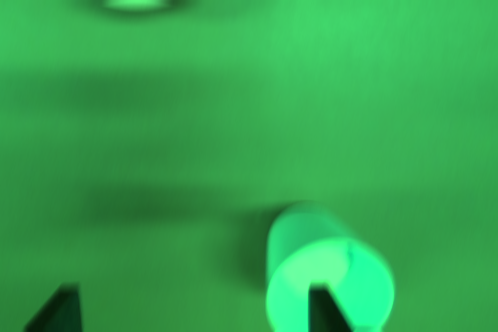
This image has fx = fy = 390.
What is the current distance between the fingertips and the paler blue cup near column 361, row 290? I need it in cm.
15.2 cm
